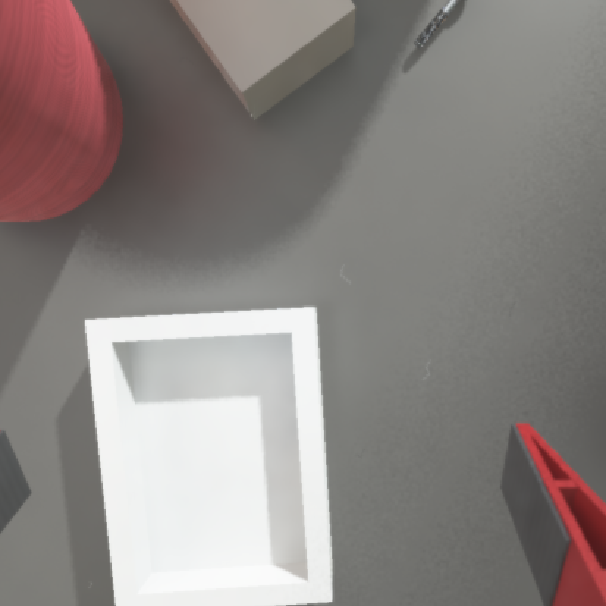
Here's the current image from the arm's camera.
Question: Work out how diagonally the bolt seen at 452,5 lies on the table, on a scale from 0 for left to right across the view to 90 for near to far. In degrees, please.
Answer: 50°

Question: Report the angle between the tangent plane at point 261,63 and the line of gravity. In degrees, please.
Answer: 89°

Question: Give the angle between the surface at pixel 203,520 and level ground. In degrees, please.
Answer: 0°

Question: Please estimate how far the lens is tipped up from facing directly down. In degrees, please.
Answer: 4°

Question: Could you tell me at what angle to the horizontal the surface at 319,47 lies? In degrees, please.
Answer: 90°

